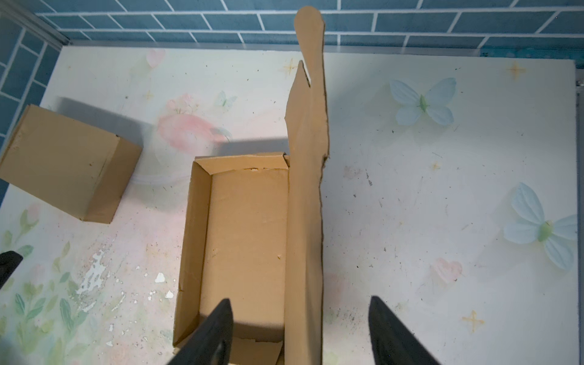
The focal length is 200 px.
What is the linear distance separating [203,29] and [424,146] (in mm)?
515

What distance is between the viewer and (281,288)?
34.2cm

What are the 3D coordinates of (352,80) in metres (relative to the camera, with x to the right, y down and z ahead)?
(0.103, -0.192, 0.384)

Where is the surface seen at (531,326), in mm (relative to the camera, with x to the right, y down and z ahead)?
(315, 171, 275)

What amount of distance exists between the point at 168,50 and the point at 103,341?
58.1 cm

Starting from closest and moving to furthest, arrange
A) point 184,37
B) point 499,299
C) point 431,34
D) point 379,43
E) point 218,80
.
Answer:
1. point 499,299
2. point 431,34
3. point 379,43
4. point 218,80
5. point 184,37

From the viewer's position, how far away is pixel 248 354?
299 millimetres

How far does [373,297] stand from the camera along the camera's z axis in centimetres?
9.5

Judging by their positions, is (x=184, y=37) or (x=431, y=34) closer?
(x=431, y=34)

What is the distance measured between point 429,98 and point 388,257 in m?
0.260

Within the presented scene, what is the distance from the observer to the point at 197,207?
1.192 ft

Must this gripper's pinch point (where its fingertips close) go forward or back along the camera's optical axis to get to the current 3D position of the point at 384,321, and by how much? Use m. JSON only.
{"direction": "back", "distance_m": 0.017}

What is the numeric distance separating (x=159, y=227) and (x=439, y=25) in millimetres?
612

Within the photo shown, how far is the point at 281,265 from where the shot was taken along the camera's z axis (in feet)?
1.143

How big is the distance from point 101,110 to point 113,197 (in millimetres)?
225

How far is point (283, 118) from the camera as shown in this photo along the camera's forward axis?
1.307 feet

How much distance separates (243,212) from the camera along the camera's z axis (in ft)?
1.238

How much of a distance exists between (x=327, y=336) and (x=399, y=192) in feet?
0.784

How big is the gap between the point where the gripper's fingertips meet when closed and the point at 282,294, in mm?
270

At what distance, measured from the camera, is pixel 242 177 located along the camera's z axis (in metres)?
0.389

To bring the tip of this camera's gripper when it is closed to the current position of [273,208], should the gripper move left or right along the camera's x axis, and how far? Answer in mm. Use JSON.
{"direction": "left", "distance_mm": 41}

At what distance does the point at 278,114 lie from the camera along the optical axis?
0.401 metres

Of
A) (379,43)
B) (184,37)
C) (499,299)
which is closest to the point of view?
(499,299)

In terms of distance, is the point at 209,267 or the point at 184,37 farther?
the point at 184,37

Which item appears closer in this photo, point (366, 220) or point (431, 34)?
point (366, 220)

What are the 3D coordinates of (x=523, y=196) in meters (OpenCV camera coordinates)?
(0.335, 0.006, 0.303)

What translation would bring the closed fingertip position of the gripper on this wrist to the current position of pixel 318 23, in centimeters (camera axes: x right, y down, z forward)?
(1.4, -14.5, 2.9)
